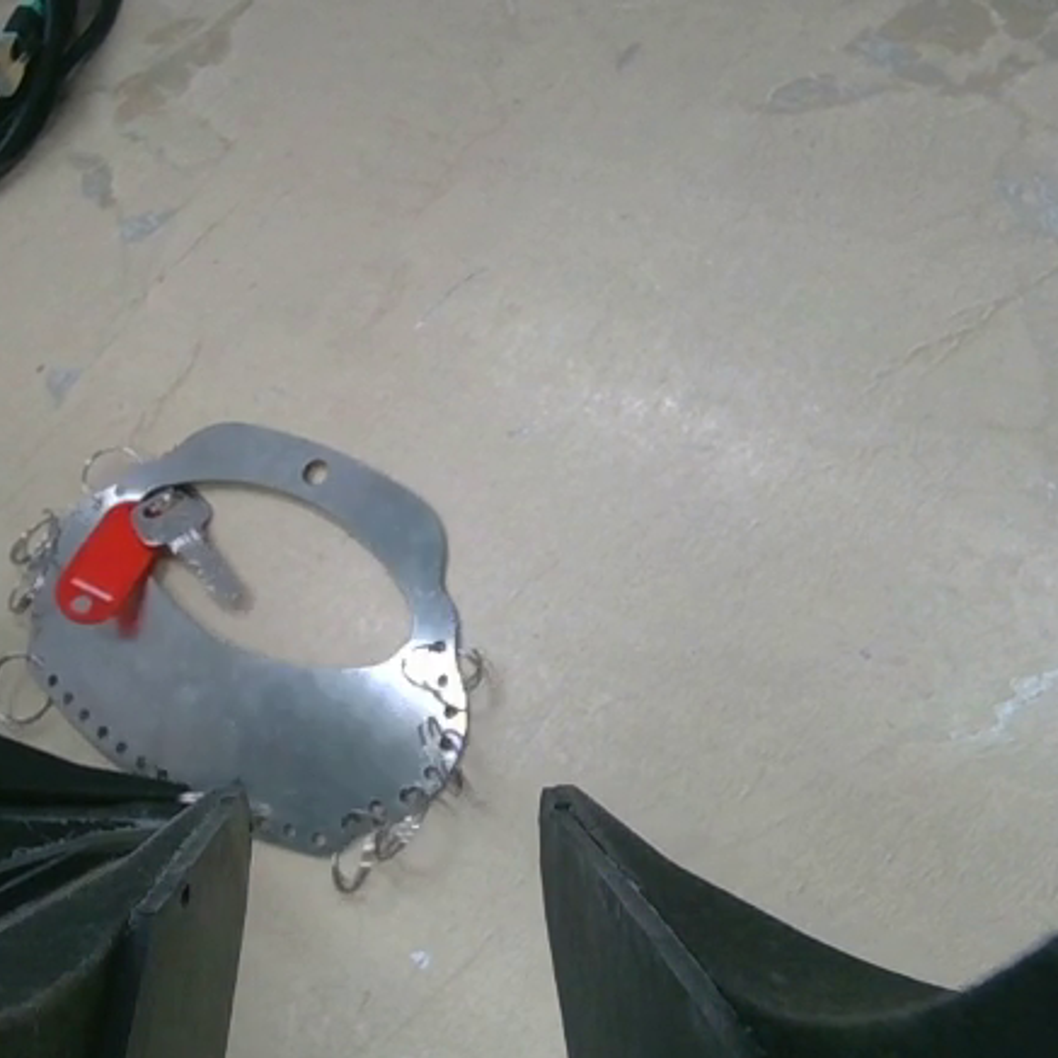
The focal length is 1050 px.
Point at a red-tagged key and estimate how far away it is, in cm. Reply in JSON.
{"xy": [107, 570], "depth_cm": 34.3}
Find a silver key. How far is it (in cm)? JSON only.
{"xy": [173, 519], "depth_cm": 35.4}
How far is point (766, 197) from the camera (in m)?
0.310
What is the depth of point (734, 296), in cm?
30.4
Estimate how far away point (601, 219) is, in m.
0.330
